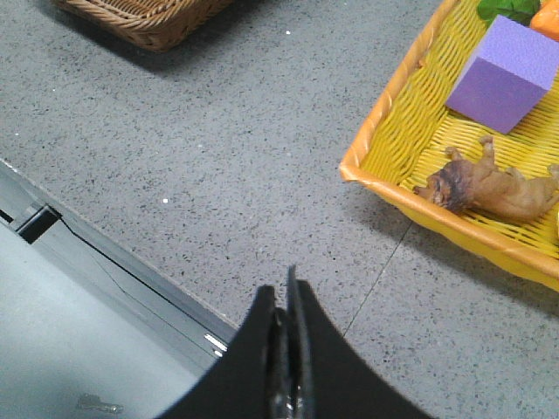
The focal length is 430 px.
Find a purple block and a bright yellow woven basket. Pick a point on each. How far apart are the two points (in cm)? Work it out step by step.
Purple block: pixel (509, 72), depth ≈ 33.2 cm
Bright yellow woven basket: pixel (404, 135), depth ≈ 34.0 cm
Offset in the image plane ≈ 9.0 cm
Depth offset = 34.0 − 33.2 = 0.8 cm
Total distance = √(offset in the image plane² + depth offset²) = √(9.0² + 0.8²) = 9.0 cm
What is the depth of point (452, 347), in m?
0.29
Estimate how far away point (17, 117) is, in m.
0.41
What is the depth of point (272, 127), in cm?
39.8
